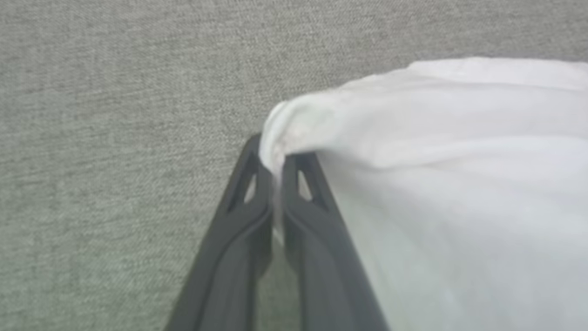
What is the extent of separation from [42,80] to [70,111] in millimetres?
15

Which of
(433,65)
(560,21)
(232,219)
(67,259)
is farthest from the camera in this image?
(560,21)

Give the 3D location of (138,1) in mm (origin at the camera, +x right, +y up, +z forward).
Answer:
(-55, 58, 145)

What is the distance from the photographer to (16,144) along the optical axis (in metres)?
0.12

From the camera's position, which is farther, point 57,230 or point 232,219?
point 57,230

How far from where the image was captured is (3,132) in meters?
0.12

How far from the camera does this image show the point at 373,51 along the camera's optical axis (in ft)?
0.47

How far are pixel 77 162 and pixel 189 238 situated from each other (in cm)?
4.0

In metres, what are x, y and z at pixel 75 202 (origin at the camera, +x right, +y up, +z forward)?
(-0.060, -0.010, 0.119)

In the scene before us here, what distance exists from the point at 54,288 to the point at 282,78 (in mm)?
87

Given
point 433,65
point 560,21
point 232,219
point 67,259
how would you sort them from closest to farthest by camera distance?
point 232,219 < point 67,259 < point 433,65 < point 560,21

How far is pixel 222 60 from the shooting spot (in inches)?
5.45

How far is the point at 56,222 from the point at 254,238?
0.07 metres

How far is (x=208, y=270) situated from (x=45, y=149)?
0.08 metres

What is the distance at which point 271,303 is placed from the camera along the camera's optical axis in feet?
0.37

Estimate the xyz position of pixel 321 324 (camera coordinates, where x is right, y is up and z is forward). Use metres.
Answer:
(0.004, -0.023, 0.066)

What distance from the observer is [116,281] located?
0.11 meters

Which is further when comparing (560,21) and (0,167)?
(560,21)

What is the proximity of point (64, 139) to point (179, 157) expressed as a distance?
0.111 feet

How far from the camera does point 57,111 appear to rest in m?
0.13

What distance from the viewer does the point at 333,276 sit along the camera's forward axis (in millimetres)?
69

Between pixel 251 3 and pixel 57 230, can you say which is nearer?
pixel 57 230

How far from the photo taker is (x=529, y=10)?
0.517ft
